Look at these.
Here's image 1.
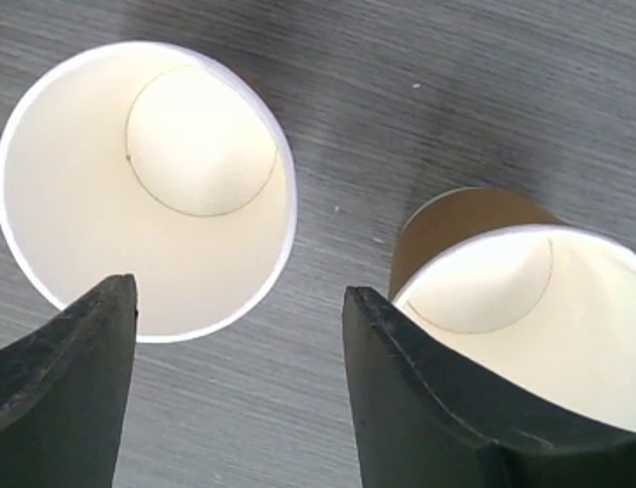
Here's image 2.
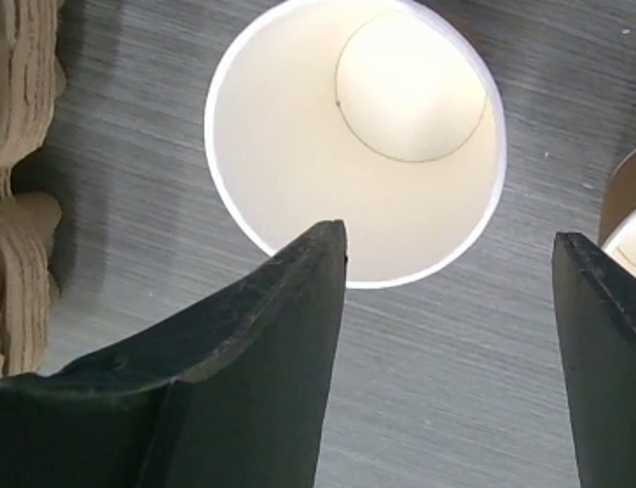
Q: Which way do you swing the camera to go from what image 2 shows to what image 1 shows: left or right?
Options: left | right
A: right
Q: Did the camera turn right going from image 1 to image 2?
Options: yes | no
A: no
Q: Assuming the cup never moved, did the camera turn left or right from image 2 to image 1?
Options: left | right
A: right
